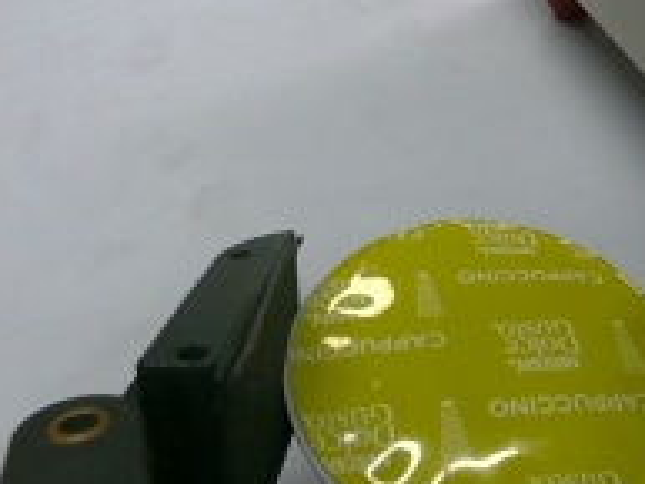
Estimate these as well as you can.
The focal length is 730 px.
Does the camera see the spot at (496, 288) from a shorter distance than the spot at (406, 121)? Answer yes or no.
=> Yes
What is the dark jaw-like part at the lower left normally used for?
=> It is used to grip and hold objects.
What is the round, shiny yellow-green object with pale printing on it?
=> A coffee capsule
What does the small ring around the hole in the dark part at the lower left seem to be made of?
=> Brass-coloured metal
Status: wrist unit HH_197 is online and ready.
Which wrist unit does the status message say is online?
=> HH_197
Which is at less depth: the yellow-lidded coffee capsule at (489, 392) or the spot at (259, 168)?
=> The yellow-lidded coffee capsule at (489, 392)
